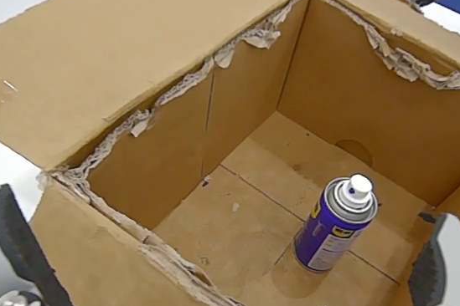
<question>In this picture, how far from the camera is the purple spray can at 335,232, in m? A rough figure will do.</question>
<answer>0.32</answer>
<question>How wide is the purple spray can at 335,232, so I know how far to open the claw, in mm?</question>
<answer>41</answer>
